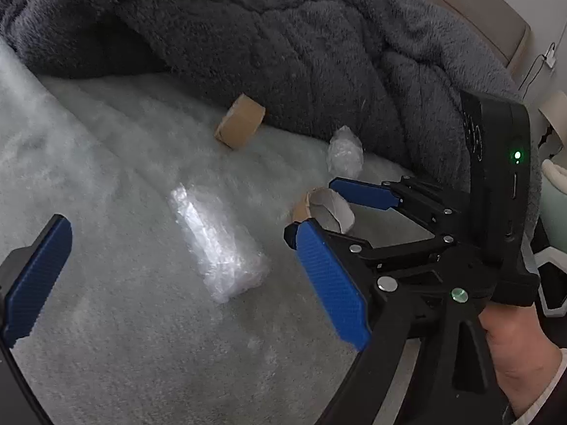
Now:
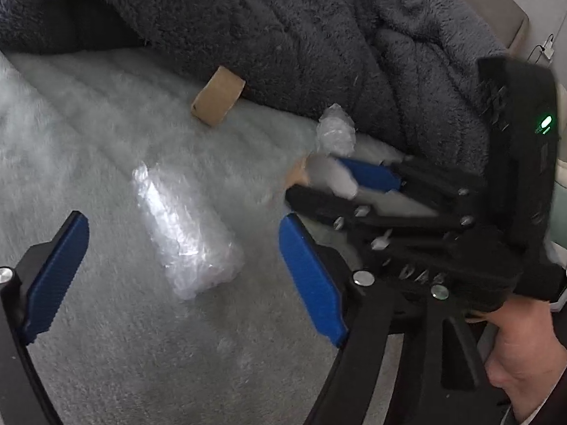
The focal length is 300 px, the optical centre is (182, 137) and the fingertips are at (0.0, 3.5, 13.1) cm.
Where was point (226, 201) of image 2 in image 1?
[251, 217]
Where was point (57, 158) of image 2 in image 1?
[99, 179]
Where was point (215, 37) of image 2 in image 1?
[237, 66]
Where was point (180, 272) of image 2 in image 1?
[219, 278]
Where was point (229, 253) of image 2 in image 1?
[260, 261]
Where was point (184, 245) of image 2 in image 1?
[222, 255]
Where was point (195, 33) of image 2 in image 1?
[219, 63]
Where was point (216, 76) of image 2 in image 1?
[238, 103]
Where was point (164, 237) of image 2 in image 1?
[202, 249]
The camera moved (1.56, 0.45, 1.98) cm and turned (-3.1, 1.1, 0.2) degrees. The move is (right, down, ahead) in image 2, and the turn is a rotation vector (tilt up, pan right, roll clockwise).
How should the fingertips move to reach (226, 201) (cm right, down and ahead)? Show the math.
Match in image 1: (251, 217)
Lens distortion: too large to triangulate
Depth ~ 17.7 cm
Right of the camera ~ 2.7 cm
Down from the camera ~ 3.9 cm
Offset = (right, down, depth) - fingertips = (2.7, 3.9, 17.7) - (0.0, 3.5, 13.1) = (2.7, 0.4, 4.6) cm
If I closed now, would that point be between the fingertips? no
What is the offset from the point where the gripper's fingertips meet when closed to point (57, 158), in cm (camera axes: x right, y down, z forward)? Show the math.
Match in image 1: (99, 179)
Lens distortion: too large to triangulate
Depth ~ 15.4 cm
Right of the camera ~ -6.9 cm
Down from the camera ~ 1.1 cm
Offset = (right, down, depth) - fingertips = (-6.9, 1.1, 15.4) - (0.0, 3.5, 13.1) = (-6.9, -2.4, 2.3) cm
If I closed now, would that point be between the fingertips? no
